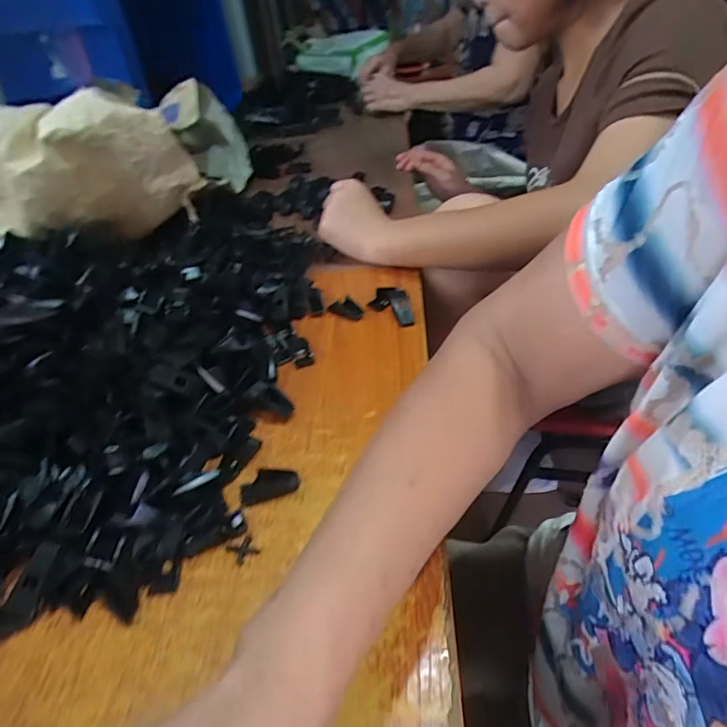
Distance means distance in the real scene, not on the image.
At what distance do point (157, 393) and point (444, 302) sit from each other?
34.4cm

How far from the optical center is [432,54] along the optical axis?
1827 mm

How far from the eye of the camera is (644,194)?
8.30 inches

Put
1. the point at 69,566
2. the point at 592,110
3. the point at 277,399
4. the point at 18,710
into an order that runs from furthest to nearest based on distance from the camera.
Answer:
the point at 592,110, the point at 277,399, the point at 69,566, the point at 18,710

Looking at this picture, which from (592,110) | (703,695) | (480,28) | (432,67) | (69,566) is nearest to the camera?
(703,695)

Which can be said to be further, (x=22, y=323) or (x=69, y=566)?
(x=22, y=323)

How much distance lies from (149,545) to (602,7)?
79.8 cm

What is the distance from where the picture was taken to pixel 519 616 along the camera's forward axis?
1.397 ft

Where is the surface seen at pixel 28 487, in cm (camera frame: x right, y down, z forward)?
(-22.3, 8.3, 32.8)

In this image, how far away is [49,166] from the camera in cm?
58.1

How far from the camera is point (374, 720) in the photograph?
23.6 centimetres

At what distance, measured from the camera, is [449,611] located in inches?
10.73

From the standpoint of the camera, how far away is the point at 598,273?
22.6 centimetres

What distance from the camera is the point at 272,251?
2.024 feet

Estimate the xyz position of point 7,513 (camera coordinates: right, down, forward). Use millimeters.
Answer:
(-228, 96, 316)

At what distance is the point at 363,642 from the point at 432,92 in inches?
48.89

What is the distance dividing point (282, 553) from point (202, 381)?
0.16 m

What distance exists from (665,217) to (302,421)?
28.4 centimetres

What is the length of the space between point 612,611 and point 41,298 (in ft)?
1.41

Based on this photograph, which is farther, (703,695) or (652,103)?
(652,103)

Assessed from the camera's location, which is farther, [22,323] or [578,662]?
[22,323]

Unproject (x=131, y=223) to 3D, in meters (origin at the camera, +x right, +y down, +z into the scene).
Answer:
(-0.310, -0.187, 0.658)

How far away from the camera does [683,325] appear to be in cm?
20.7
